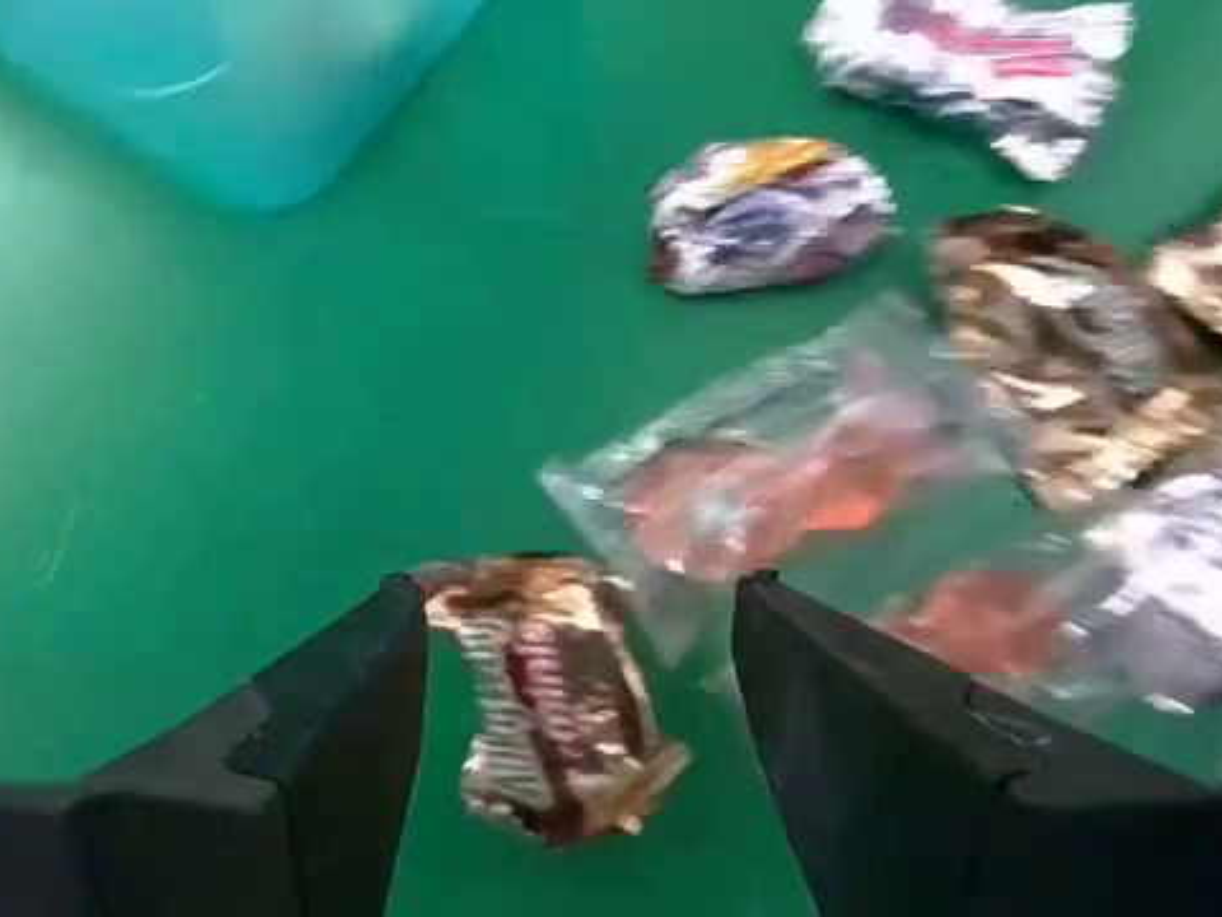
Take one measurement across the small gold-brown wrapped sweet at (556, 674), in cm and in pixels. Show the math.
Actual size: about 4.1 cm
Edges: (533, 557), (589, 839)
Size in pixels = sqrt((589 - 533)^2 + (839 - 557)^2) = 288 px
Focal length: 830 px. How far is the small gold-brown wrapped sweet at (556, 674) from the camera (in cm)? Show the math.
Depth = focal length * actual size / size in pixels = 830 * 4.1 / 288 = 11.8 cm
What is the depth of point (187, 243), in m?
0.163
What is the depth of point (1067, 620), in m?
0.128
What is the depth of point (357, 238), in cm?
16.0
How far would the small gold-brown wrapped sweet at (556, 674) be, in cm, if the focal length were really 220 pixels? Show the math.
Depth = focal length * actual size / size in pixels = 220 * 4.1 / 288 = 3.1 cm
